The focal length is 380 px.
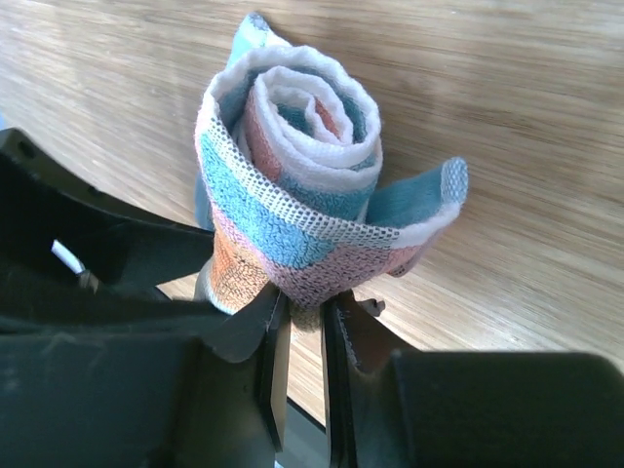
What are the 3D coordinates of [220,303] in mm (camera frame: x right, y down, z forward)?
(-39, 30, 161)

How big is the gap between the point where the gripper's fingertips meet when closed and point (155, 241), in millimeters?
89

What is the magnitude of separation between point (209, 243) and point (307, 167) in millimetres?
122

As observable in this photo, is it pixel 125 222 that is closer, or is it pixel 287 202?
pixel 287 202

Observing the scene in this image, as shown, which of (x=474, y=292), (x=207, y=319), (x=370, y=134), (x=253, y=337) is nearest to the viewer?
(x=253, y=337)

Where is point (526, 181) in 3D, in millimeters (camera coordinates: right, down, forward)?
(62, -15, 111)

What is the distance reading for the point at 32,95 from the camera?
1.233 feet

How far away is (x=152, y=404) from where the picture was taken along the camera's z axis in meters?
0.031

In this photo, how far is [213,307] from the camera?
0.550 ft

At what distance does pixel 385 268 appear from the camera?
10.1 cm

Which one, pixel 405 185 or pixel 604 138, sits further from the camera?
pixel 405 185

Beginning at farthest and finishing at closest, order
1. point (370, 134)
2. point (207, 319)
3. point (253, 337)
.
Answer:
point (207, 319) → point (370, 134) → point (253, 337)

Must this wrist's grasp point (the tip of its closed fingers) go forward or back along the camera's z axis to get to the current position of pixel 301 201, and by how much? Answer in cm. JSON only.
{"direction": "back", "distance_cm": 4.7}

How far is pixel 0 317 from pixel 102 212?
6.7cm

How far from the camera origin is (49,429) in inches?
1.18

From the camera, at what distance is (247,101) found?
0.105 m

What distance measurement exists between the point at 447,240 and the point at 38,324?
14.1 cm

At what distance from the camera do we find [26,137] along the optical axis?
0.534ft

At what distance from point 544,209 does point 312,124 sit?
2.83 inches

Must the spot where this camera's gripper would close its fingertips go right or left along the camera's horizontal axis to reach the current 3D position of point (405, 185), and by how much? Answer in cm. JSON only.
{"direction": "right", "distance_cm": 3.1}

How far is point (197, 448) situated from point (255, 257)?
80mm

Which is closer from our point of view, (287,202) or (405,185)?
(287,202)

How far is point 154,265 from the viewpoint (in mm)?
200

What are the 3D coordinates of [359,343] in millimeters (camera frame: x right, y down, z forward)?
(10, 23, 81)

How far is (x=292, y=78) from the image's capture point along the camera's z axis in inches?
4.20

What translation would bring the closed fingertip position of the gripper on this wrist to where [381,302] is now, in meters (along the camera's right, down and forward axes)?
(0.034, 0.013, 0.023)

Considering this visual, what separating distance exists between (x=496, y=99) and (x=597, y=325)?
0.075 m
